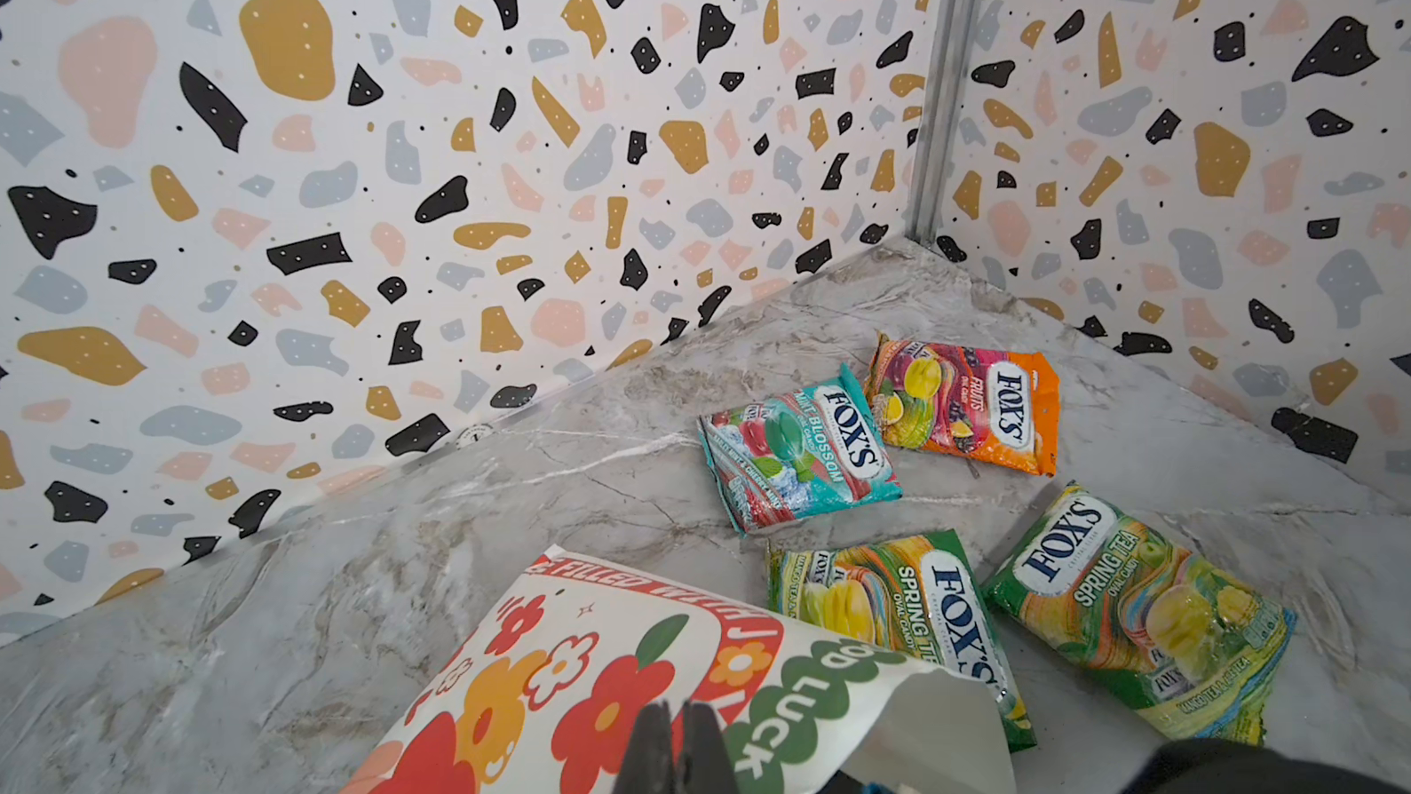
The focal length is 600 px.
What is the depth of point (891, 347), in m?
0.568
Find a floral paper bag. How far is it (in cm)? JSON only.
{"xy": [574, 651], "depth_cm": 18.2}
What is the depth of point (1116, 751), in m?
0.358
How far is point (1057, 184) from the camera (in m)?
0.643
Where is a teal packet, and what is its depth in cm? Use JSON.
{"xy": [798, 458], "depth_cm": 48.5}
